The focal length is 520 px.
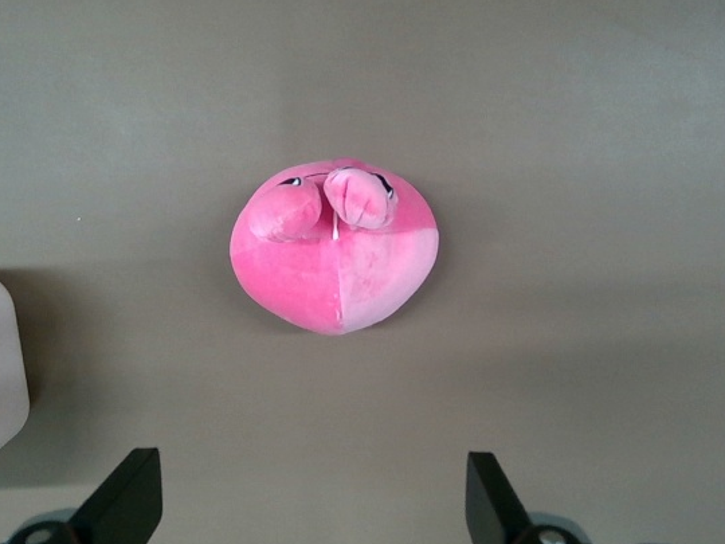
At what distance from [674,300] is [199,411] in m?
0.533

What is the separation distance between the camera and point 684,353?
566mm

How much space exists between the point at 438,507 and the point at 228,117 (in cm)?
48.9

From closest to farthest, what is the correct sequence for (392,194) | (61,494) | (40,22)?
(392,194), (40,22), (61,494)

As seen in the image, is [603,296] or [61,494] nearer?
[603,296]

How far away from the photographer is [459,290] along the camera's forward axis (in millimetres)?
555

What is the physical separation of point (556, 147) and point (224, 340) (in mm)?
403

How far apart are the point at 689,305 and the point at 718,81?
22.9cm

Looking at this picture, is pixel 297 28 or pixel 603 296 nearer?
pixel 297 28

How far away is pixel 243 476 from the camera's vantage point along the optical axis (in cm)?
59.3

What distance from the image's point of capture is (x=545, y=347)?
56.5 centimetres

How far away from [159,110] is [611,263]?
49.5 cm

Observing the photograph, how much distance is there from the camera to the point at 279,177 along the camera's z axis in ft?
1.439

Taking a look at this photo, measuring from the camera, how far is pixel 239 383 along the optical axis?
1.882ft

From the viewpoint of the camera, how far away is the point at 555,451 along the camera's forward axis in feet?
1.923

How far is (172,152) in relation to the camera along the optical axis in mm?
531

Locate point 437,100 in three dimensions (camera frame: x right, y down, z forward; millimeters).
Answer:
(74, -172, 522)

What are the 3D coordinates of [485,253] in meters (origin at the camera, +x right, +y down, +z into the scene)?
(0.129, -0.020, 0.549)

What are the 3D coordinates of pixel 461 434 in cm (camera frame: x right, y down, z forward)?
(11.1, 18.3, 58.3)

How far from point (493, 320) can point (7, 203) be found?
0.532 meters

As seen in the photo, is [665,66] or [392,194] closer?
[392,194]

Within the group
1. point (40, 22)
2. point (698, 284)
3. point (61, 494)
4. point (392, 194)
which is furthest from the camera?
point (61, 494)

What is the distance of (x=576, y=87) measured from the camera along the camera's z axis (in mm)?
520
